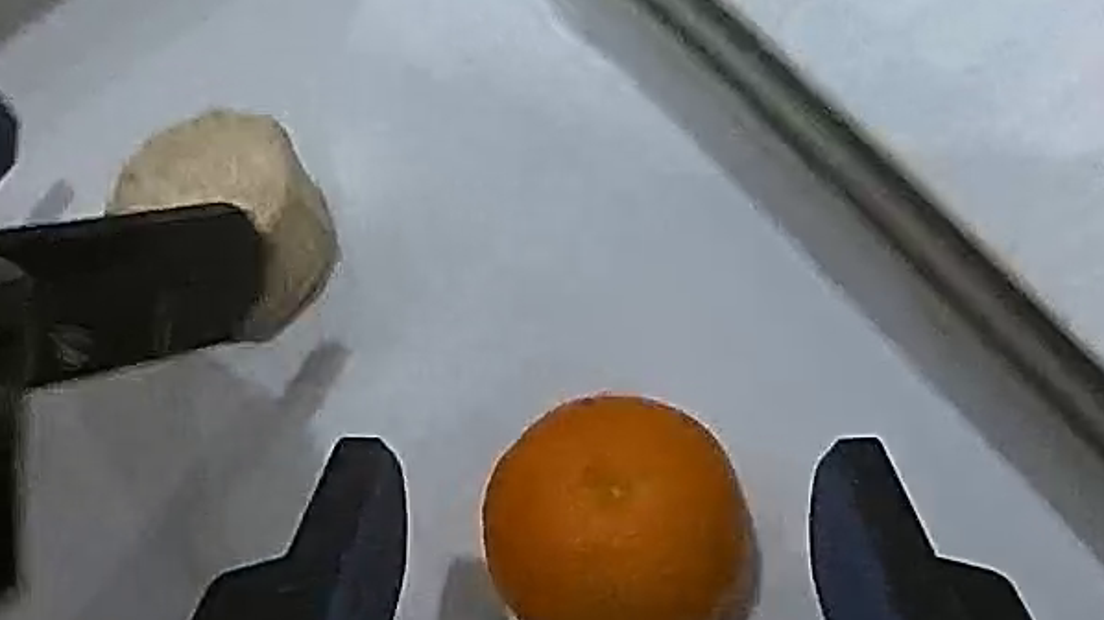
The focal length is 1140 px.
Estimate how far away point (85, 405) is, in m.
0.171
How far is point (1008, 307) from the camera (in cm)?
12.5
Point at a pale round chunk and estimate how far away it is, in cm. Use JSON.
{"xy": [215, 161], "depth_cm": 16.7}
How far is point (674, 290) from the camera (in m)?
0.164
